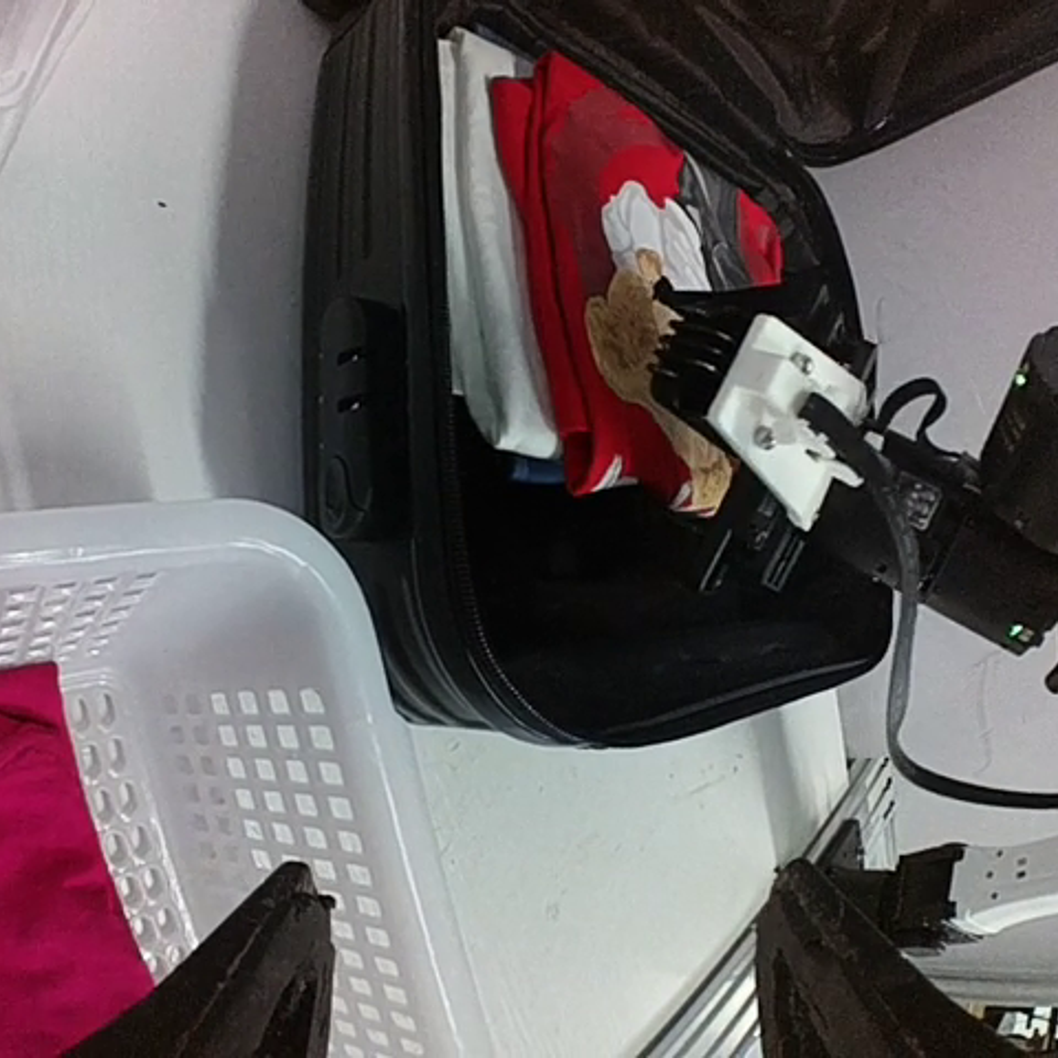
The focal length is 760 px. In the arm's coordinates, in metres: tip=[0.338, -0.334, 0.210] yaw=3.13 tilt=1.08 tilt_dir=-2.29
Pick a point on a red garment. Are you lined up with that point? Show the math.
Red garment: pixel (3, 953)
Going straight down, the gripper lands at: (102, 782)
Error right in the picture ≈ -0.041 m
Error up in the picture ≈ -0.053 m
Picture right, in the arm's axes = (cos(yaw), sin(yaw)) = (cos(3.13), sin(3.13)) = (-1.000, 0.012)
Picture up, in the arm's axes = (-sin(yaw), cos(yaw)) = (-0.012, -1.000)
Move = error right * picture right + error up * picture up = -0.041 * (-1.000, 0.012) + (-0.053) * (-0.012, -1.000) = (0.042, 0.053) m
Goal = tip + move = (0.338, -0.334) + (0.042, 0.053) = (0.380, -0.281) m
Length of the move = sqrt(0.042^2 + 0.053^2) = 0.068 m
Lined up (within 0.02 m)? 0.068 >= 0.02, so no
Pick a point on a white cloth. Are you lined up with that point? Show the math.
White cloth: pixel (497, 364)
Going straight down, the gripper lands at: (102, 782)
Error right in the picture ≈ 0.102 m
Error up in the picture ≈ 0.161 m
Picture right, in the arm's axes = (cos(yaw), sin(yaw)) = (cos(3.13), sin(3.13)) = (-1.000, 0.012)
Picture up, in the arm's axes = (-sin(yaw), cos(yaw)) = (-0.012, -1.000)
Move = error right * picture right + error up * picture up = 0.102 * (-1.000, 0.012) + 0.161 * (-0.012, -1.000) = (-0.104, -0.160) m
Goal = tip + move = (0.338, -0.334) + (-0.104, -0.160) = (0.234, -0.494) m
Length of the move = sqrt((-0.104)^2 + (-0.160)^2) = 0.191 m
Lined up (within 0.02 m)? 0.191 >= 0.02, so no
